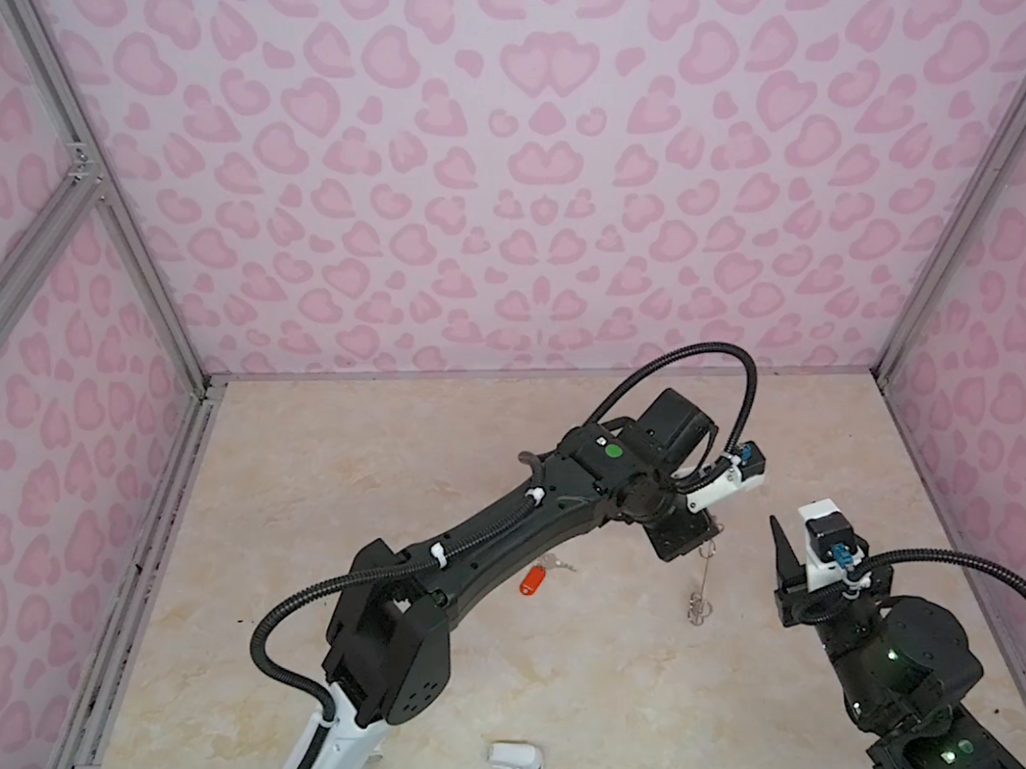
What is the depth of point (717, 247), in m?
1.073
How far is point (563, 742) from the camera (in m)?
0.854
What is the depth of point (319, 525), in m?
1.044
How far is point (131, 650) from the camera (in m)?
0.946
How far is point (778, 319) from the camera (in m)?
1.179
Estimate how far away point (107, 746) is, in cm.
85.6
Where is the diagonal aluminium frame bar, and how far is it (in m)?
(56, 220), 0.855 m
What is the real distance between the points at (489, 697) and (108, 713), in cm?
47.5
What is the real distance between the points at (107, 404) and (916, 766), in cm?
104.0
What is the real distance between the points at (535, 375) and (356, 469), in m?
0.337
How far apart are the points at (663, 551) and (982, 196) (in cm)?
69.1
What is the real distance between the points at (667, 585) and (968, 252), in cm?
65.3
